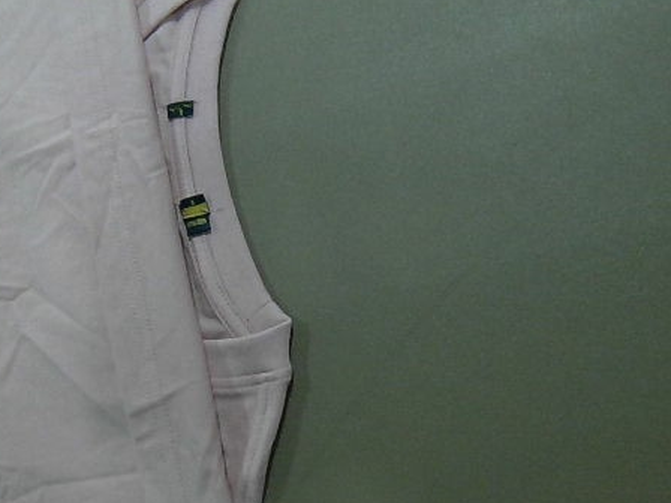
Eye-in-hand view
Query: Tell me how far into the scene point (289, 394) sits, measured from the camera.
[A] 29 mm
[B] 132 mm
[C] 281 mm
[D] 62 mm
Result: [C]
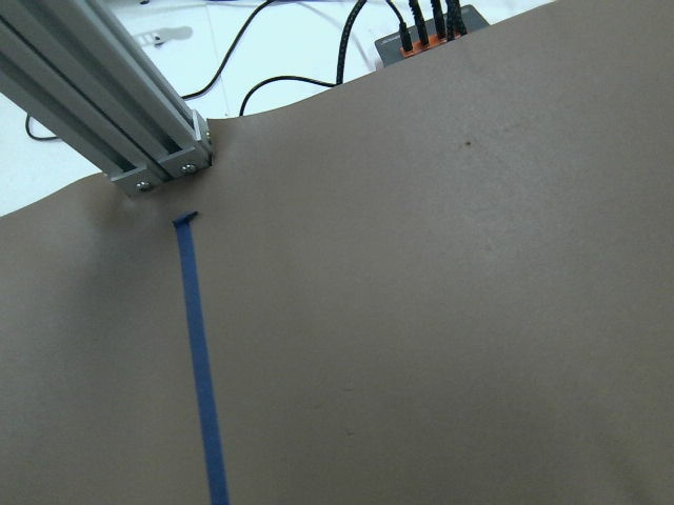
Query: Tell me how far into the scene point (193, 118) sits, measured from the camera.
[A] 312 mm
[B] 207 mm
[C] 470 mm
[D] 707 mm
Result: [A]
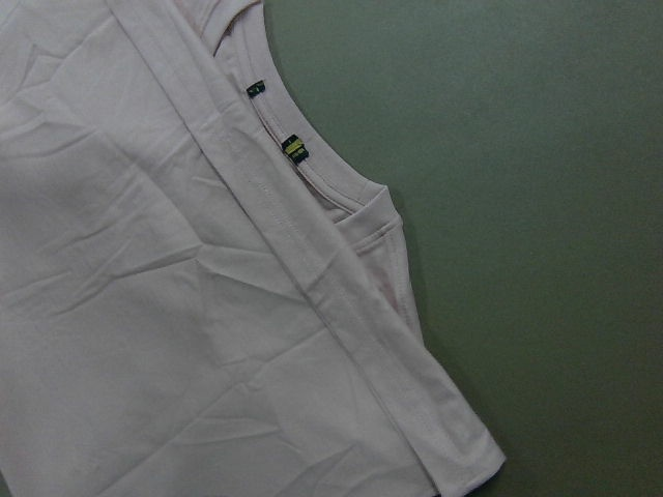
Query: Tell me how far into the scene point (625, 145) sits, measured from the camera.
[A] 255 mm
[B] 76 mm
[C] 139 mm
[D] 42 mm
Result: [A]
